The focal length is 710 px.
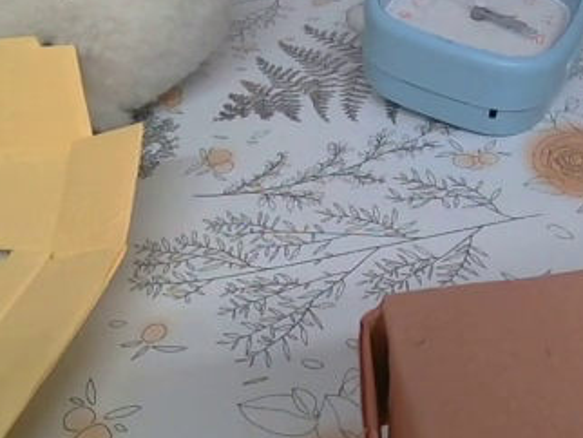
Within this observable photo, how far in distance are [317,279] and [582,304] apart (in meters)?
0.18

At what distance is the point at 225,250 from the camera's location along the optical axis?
0.893ft

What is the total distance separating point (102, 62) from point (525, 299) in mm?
250

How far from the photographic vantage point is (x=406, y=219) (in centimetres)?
27.1

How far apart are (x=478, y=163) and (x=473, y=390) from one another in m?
0.24

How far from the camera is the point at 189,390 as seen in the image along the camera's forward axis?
22.9 centimetres

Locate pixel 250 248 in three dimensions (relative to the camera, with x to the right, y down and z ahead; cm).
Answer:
(-1.5, 1.1, 27.1)

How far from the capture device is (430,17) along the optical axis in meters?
0.31

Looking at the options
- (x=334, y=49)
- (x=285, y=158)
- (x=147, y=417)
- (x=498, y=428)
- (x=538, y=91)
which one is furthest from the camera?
(x=334, y=49)

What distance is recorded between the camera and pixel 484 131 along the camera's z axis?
298 mm

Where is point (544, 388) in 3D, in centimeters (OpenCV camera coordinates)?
(2.4, 1.6, 6.3)

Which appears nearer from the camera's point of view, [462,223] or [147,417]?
[147,417]

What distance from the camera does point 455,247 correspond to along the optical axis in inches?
10.12

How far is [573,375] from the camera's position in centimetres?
6.4

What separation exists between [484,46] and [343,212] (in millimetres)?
94

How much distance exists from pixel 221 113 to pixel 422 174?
104mm

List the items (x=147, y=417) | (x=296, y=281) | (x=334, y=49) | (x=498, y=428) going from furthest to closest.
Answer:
(x=334, y=49) → (x=296, y=281) → (x=147, y=417) → (x=498, y=428)

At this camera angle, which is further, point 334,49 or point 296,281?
point 334,49

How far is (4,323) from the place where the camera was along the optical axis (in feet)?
0.78

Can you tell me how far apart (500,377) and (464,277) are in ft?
0.61

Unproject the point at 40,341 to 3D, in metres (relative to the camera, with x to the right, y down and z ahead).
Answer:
(-0.074, 0.037, 0.219)

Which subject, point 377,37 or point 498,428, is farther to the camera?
point 377,37

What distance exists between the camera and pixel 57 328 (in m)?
0.22
